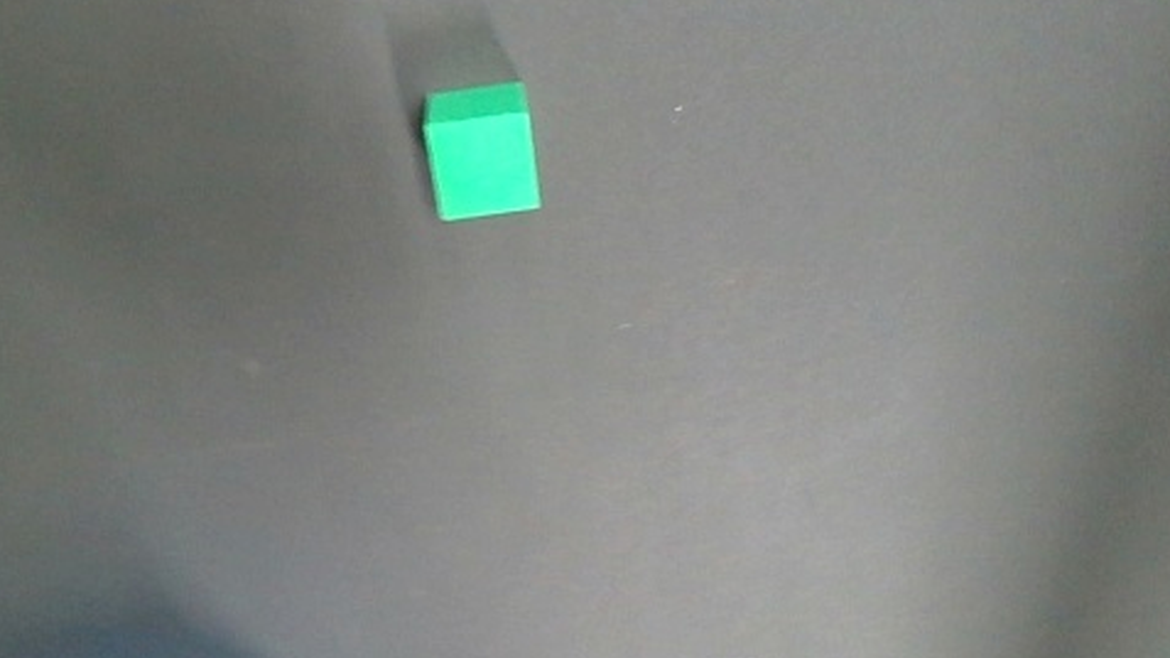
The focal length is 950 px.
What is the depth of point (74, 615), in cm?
48.8
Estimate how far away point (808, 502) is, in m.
0.465
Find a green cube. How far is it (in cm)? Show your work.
Pixel: (477, 126)
Edges: (472, 90), (489, 214)
Apparent size = √((489 - 472)² + (214 - 90)²) = 125 px
Real size ≈ 4.4 cm
Depth = focal length × real size / apparent size = 950 × 4.4 / 125 = 33.4 cm
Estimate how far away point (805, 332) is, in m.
0.411
